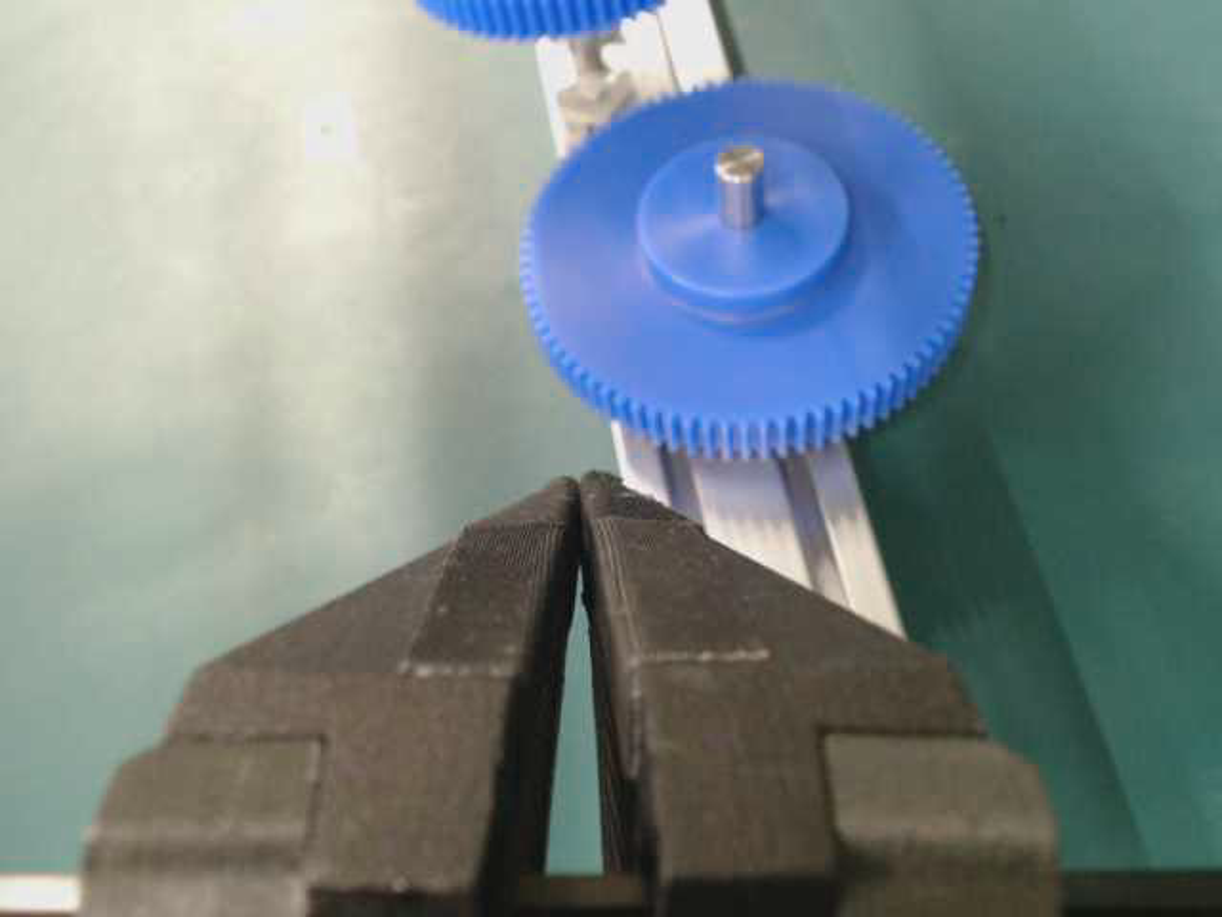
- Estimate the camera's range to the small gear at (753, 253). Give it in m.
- 0.311 meters
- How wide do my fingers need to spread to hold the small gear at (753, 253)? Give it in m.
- 0.117 meters
